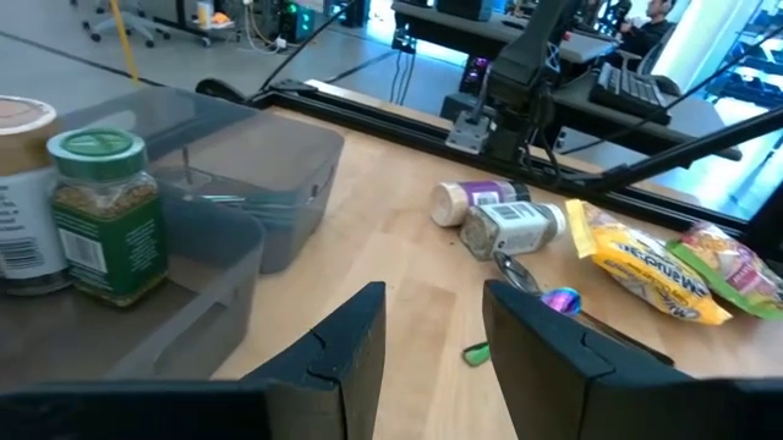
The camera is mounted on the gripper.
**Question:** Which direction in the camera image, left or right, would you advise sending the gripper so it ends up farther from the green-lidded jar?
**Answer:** Right

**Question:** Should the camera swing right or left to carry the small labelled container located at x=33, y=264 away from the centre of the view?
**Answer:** Right

